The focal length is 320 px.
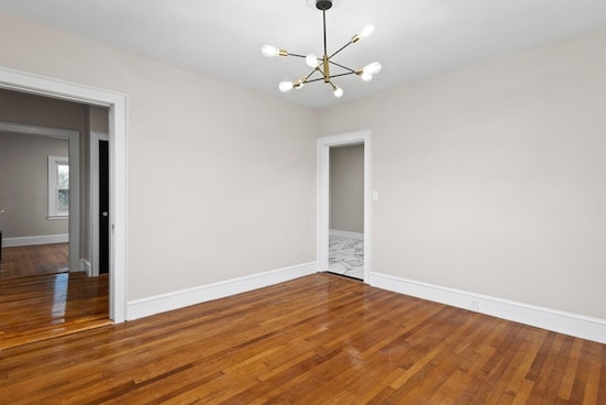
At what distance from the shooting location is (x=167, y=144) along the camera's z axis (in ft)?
11.3

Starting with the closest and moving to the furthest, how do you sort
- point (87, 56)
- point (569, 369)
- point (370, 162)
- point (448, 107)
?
1. point (569, 369)
2. point (87, 56)
3. point (448, 107)
4. point (370, 162)

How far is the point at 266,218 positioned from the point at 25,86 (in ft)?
9.42

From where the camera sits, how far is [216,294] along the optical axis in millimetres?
3890

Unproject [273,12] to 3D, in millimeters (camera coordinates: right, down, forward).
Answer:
(-236, -1504, 2457)

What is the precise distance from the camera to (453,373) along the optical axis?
2322 mm

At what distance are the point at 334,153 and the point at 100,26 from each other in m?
6.95

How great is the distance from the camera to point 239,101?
4087 millimetres

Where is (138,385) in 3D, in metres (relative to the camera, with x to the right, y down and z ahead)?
(-1.09, 1.21, 2.12)

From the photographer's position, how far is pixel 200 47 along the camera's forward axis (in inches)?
121

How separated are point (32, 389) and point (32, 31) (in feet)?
9.06

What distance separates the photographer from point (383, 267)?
4.34m

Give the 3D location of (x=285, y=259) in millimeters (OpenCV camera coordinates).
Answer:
(-264, 838, 4745)

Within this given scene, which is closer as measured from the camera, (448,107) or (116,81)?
(116,81)

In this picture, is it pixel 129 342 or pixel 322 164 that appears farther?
pixel 322 164

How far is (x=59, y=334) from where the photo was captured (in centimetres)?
285

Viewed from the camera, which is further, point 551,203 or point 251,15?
point 551,203

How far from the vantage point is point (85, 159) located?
5050mm

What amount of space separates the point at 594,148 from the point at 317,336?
2.97m

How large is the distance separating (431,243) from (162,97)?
139 inches

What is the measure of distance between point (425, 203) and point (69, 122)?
5464mm

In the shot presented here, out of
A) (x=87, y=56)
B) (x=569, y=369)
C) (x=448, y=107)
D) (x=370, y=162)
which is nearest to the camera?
(x=569, y=369)

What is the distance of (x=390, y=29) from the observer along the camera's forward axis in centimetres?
269
